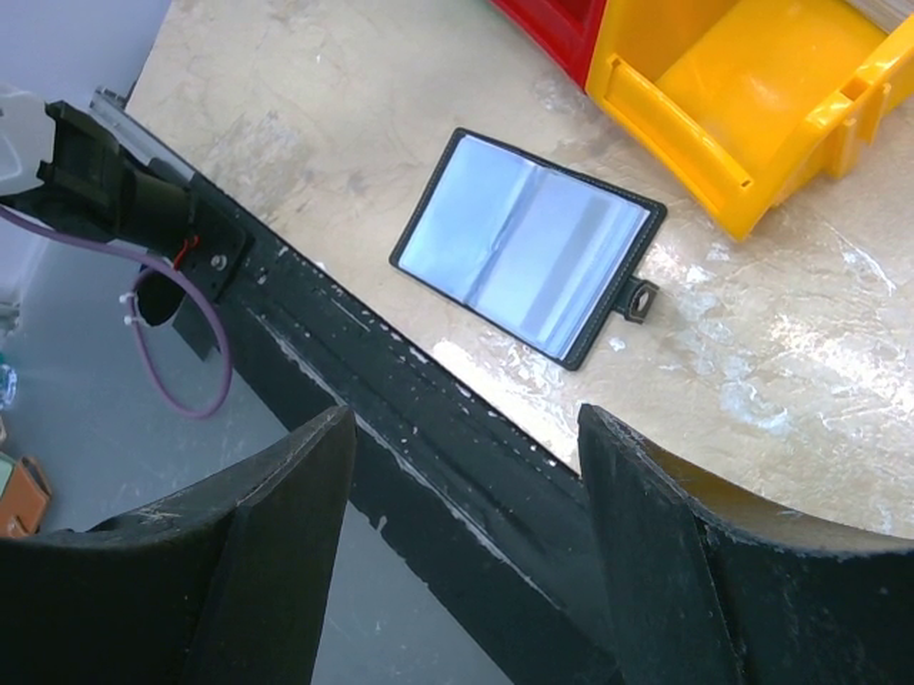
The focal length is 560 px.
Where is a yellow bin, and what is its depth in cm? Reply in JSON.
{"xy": [753, 96], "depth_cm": 28.3}
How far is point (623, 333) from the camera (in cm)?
30.6
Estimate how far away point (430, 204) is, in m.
0.376
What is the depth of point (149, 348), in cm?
53.5
